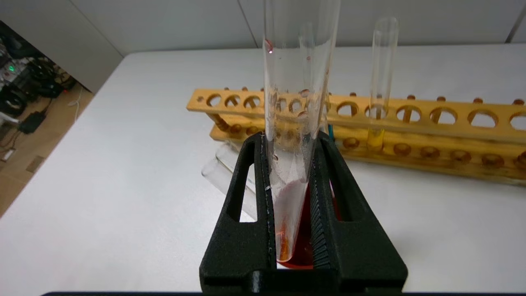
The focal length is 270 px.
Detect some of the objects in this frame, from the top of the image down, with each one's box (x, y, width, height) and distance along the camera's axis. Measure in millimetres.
1. wooden test tube rack: [187, 88, 339, 98], 299 mm
2. black power adapter: [18, 111, 28, 23], 2137 mm

